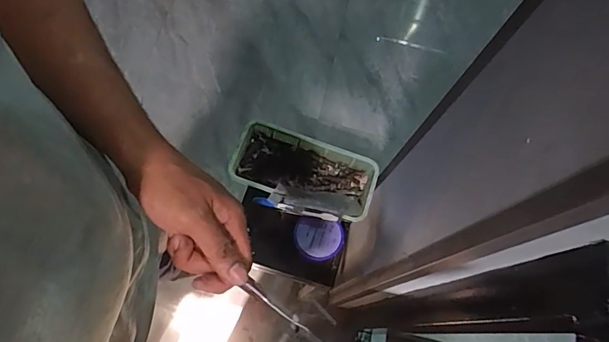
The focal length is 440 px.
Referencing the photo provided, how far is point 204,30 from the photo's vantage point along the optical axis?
1.564m

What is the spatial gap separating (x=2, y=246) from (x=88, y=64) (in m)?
0.178

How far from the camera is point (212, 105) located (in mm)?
1449

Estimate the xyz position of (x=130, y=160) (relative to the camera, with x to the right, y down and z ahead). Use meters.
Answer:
(-0.134, -0.008, 0.336)

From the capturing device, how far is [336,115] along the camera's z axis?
1.472m

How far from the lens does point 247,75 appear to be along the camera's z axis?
4.917 feet

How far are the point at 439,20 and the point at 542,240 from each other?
1395 mm

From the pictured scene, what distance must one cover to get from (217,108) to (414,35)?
2.898 feet

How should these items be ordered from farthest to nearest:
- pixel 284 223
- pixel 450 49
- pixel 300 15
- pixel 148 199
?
pixel 450 49 → pixel 300 15 → pixel 284 223 → pixel 148 199

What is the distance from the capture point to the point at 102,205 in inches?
10.96

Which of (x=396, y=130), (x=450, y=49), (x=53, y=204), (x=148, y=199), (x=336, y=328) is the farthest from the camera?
(x=450, y=49)

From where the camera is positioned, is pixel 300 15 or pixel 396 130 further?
pixel 300 15

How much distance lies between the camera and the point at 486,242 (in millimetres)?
413

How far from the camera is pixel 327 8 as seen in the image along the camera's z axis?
1612mm

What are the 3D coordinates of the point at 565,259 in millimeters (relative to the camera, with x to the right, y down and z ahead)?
(245, 83, 409)

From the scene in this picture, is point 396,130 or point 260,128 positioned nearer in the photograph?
point 260,128

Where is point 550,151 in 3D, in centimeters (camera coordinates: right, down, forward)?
(29.9, -2.4, 53.1)

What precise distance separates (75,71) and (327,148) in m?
0.618

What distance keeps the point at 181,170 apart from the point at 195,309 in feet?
3.230

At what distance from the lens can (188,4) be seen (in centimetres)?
158.3

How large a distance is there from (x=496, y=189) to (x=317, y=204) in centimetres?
31.5

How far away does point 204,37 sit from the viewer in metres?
1.552

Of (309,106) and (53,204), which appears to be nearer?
(53,204)
